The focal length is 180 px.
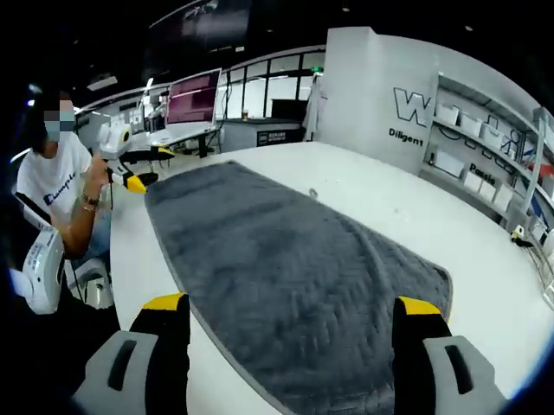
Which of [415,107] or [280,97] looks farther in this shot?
[280,97]

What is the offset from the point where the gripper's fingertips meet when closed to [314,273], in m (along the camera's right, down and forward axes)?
(0.027, 0.024, 0.112)

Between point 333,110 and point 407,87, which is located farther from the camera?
point 333,110

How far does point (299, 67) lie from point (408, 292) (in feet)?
14.31

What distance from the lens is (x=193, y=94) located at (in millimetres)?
560

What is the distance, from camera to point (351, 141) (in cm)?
243.8

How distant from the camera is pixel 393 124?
79.04 inches

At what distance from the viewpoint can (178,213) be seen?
326 millimetres

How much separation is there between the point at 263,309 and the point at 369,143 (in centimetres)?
272.2

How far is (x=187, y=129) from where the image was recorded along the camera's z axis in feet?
1.82

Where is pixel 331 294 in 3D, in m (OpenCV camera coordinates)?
(0.057, 0.099, 0.211)

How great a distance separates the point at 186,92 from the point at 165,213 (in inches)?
23.71

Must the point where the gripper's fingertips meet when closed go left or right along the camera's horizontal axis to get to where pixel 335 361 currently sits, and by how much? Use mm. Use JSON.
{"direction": "right", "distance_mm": 37}

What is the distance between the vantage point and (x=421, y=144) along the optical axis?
1834 millimetres

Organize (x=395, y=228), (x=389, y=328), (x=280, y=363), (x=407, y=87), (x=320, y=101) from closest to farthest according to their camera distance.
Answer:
(x=280, y=363)
(x=389, y=328)
(x=395, y=228)
(x=407, y=87)
(x=320, y=101)

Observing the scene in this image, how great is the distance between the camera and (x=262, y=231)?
30.7cm

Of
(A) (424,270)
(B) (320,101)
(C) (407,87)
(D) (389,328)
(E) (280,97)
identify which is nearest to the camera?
(D) (389,328)

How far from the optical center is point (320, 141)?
2.68 metres

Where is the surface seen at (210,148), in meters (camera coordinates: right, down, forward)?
(-1.151, -1.020, 2.473)

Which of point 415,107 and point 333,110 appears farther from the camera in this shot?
point 333,110

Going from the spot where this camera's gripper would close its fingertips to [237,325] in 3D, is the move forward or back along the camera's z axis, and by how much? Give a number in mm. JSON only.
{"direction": "forward", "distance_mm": 40}

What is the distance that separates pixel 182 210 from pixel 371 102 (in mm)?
2733

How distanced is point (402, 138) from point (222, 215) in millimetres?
2624

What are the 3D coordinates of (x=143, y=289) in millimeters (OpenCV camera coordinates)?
(-195, 100, 177)

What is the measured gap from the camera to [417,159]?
1956 millimetres

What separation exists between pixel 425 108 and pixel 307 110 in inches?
67.45

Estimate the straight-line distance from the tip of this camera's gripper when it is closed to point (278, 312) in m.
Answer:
0.08
